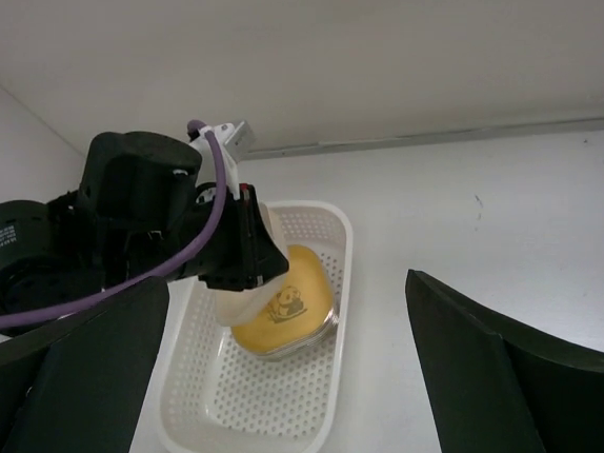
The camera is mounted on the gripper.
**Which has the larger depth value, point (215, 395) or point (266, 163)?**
point (266, 163)

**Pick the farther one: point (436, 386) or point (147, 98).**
point (147, 98)

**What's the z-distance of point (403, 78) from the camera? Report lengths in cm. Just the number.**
64.1

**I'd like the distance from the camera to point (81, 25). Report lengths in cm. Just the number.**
67.0

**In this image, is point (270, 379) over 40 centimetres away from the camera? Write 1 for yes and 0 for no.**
1

